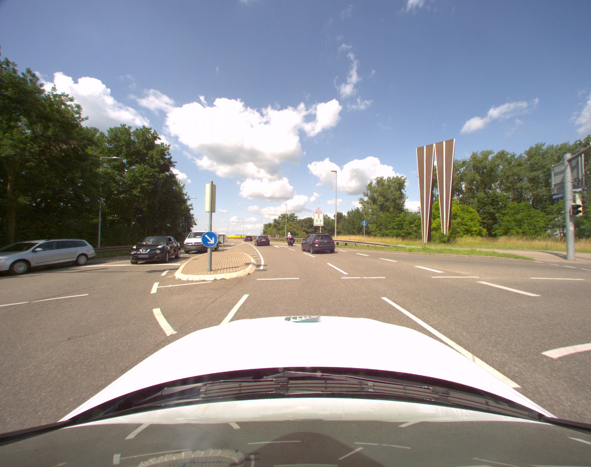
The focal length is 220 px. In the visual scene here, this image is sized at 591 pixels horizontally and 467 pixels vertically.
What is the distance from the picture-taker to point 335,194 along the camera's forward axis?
81.7 ft

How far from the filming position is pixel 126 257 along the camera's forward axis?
17.5m

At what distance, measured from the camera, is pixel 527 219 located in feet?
152

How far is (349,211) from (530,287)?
219ft

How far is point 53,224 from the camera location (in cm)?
1726

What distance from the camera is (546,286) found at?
229 inches

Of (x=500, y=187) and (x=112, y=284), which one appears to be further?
(x=500, y=187)

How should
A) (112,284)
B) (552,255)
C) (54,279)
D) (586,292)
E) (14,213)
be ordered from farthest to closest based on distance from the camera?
(14,213)
(552,255)
(54,279)
(112,284)
(586,292)

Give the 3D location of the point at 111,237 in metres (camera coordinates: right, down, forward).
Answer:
(-19.58, 0.52, 22.98)

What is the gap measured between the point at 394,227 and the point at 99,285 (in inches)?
2507

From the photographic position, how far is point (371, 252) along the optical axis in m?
15.8

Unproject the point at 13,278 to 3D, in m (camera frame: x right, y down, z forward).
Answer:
(-11.03, 1.77, 8.51)

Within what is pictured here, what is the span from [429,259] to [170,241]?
51.6ft

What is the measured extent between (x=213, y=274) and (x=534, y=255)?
17.9 m

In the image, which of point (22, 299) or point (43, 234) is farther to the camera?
point (43, 234)

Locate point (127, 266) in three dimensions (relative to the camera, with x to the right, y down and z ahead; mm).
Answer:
(-8840, 1750, 11365)

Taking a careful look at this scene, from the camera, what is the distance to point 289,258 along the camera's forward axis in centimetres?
1348

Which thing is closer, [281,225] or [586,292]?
[586,292]

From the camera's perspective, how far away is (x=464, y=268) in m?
8.87

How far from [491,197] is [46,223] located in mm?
79139

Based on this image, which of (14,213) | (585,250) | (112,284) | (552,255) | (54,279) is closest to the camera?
(112,284)

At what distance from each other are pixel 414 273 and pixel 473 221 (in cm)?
5266

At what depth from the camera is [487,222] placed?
5638cm
